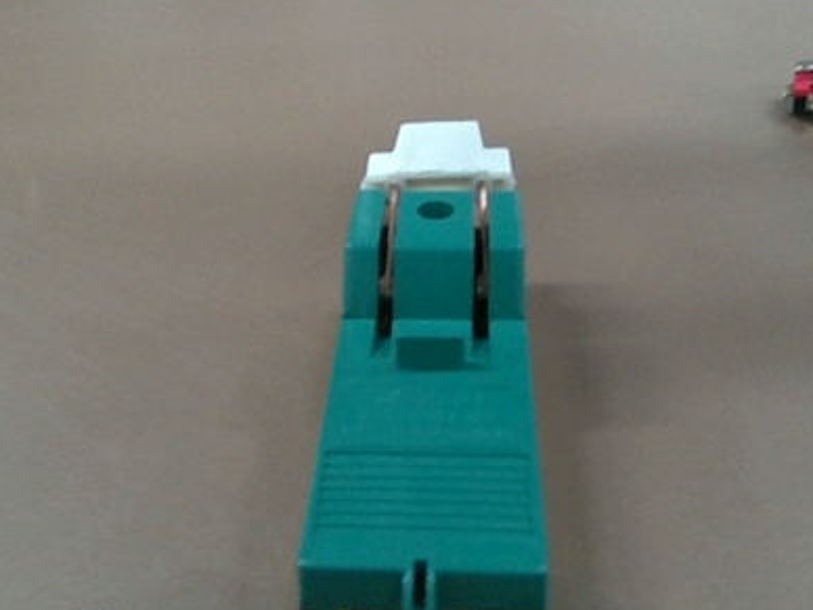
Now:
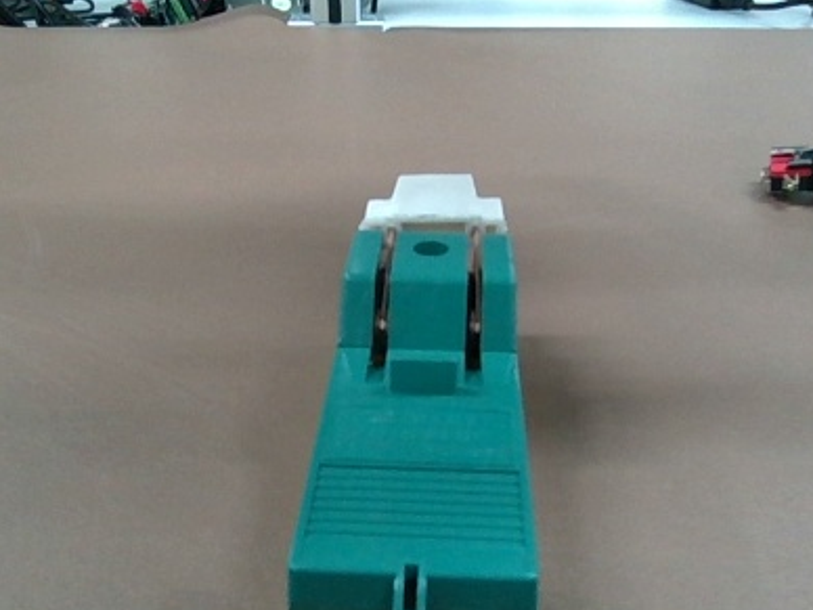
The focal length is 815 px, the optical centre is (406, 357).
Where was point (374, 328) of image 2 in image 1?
[378, 296]
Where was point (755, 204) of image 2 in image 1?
[776, 126]
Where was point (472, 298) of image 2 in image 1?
[479, 261]
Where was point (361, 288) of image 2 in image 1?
[364, 257]
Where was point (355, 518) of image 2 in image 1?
[363, 510]
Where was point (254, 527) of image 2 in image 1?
[265, 501]
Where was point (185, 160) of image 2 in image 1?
[181, 92]
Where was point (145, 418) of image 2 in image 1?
[152, 385]
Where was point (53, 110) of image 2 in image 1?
[42, 37]
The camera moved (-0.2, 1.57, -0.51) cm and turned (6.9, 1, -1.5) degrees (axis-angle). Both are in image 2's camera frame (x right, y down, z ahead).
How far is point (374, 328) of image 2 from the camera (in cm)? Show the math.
In image 1: (378, 296)
Lens distortion: small
Without the rotation = (378, 296) rotated by (-6.9, -1, 1.5) degrees = (364, 393)
Parallax in y = 393 - 328 = 65 px
Pixels from centre = 393 - 357 = 36 px
Depth = (focal length * move down - pixels from centre * move ahead) / parallax = (815 * 1.57 - 36 * (-0.51)) / 65 = (1279.55 - (-18.36)) / 65 = 1297.91 / 65 = 20.0 cm
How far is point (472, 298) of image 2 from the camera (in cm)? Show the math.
In image 1: (479, 261)
Lens distortion: small
Without the rotation = (479, 261) rotated by (-6.9, -1, 1.5) degrees = (465, 361)
Parallax in y = 361 - 298 = 63 px
Pixels from centre = 361 - 357 = 4 px
Depth = (focal length * move down - pixels from centre * move ahead) / parallax = (815 * 1.57 - 4 * (-0.51)) / 63 = (1279.55 - (-2.04)) / 63 = 1281.59 / 63 = 20.3 cm
